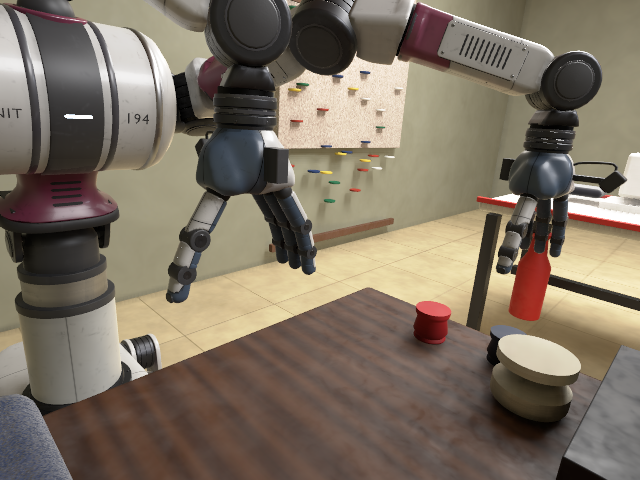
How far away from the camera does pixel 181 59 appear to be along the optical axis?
2.333m

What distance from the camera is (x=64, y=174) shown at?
64.8 centimetres

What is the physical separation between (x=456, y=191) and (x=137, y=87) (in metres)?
5.120

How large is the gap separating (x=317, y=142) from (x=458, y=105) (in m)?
2.447

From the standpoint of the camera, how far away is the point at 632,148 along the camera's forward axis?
485.0cm

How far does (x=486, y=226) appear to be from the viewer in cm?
211.4

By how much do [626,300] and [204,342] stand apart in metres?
2.151

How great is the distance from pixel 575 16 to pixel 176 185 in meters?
5.387

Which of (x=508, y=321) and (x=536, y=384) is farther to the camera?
(x=508, y=321)

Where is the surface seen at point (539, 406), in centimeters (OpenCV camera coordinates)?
(28.0, 21.2, 51.4)

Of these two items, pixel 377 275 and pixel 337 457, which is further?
pixel 377 275

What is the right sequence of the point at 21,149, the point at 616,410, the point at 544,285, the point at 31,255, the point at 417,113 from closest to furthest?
1. the point at 616,410
2. the point at 21,149
3. the point at 31,255
4. the point at 544,285
5. the point at 417,113

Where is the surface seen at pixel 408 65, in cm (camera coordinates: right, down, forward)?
(82.3, -162.4, 375.1)

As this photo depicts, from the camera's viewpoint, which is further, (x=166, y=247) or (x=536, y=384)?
(x=166, y=247)

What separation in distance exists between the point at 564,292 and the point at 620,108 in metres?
3.271

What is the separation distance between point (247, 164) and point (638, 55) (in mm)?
6081

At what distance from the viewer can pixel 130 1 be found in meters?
2.077

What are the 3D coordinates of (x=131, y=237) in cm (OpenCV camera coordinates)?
(-111.2, -1.5, 237.8)

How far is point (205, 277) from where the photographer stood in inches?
110.89

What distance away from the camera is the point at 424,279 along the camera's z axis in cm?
307.5

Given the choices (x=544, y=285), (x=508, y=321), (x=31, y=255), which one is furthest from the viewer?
(x=508, y=321)

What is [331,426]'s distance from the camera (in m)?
0.496

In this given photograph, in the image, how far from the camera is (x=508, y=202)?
1.959m
